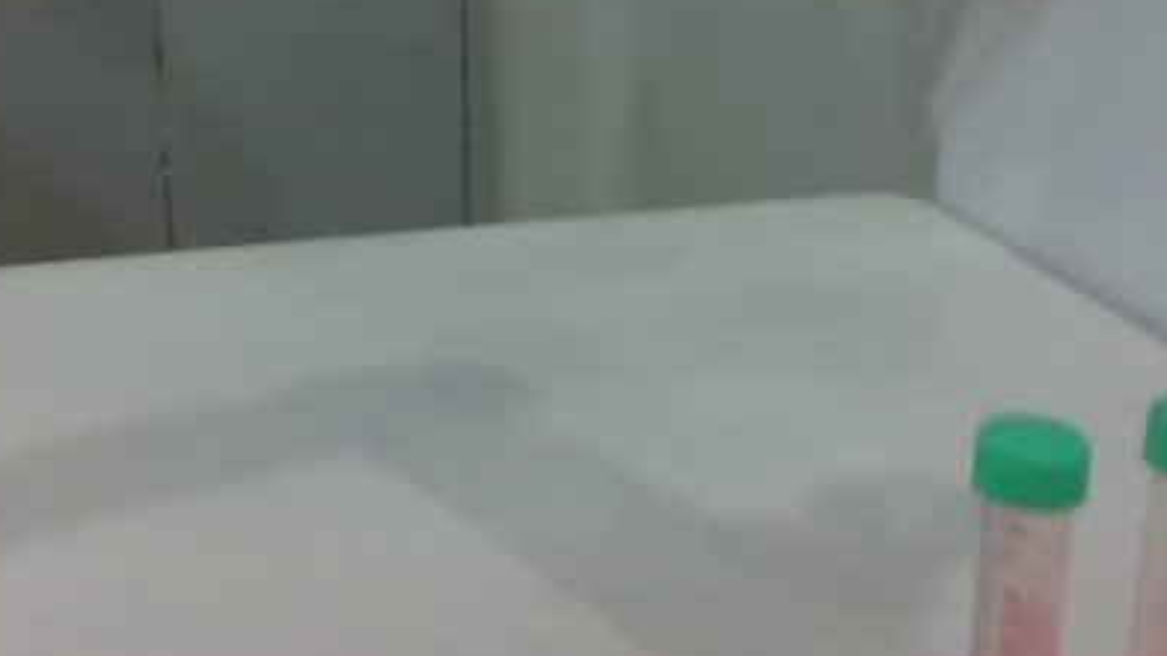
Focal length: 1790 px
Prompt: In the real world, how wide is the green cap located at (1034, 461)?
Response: Around 0.022 meters, I'd say.

